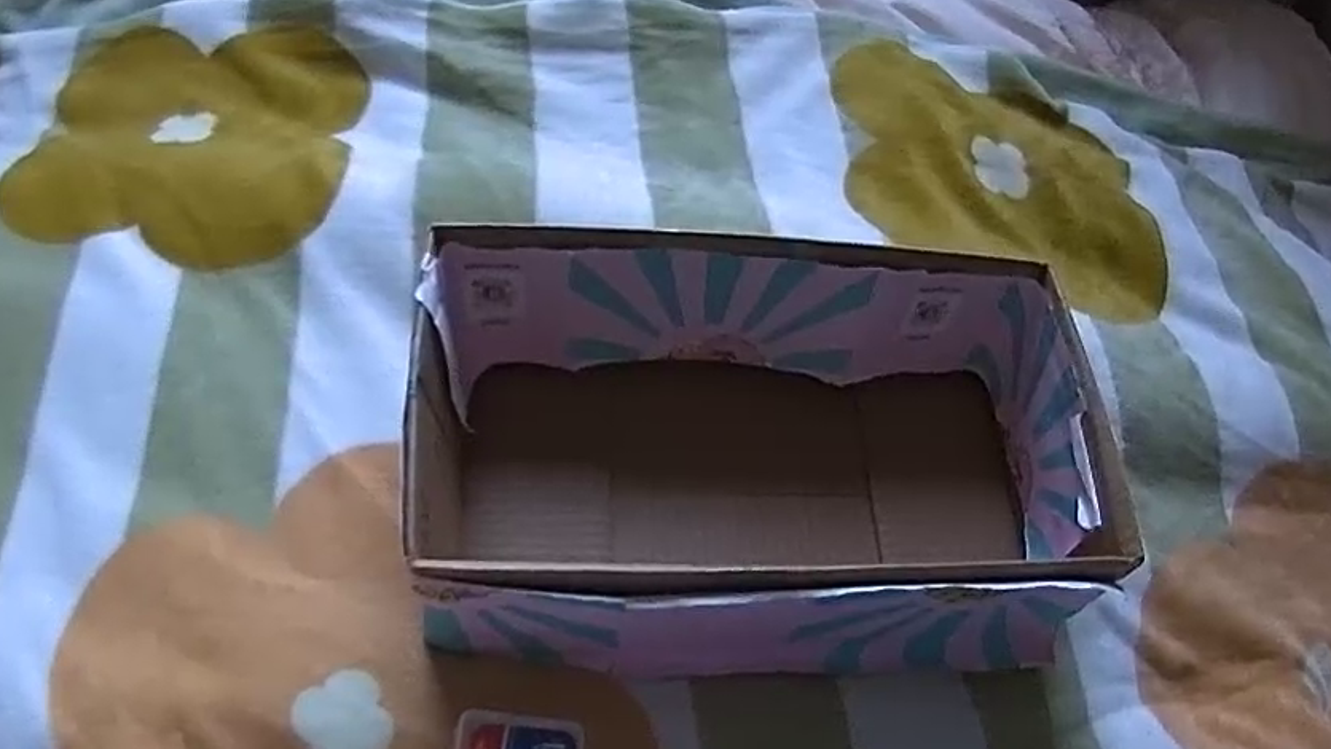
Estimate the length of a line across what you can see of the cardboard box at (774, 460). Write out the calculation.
True span ≈ 20.2 cm
Endpoints: (765, 669), (784, 239)
Apparent span = √((784 − 765)² + (669 − 239)²) = 430 px
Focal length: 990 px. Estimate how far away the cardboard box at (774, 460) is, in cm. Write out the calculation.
Depth = focal length × true span / apparent span = 990 × 20.2 / 430 = 46.5 cm
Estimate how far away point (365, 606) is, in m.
0.459
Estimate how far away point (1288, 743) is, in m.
0.414
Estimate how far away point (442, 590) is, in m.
0.384
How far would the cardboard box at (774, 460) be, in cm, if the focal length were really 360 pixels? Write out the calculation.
Depth = focal length × true span / apparent span = 360 × 20.2 / 430 = 16.9 cm
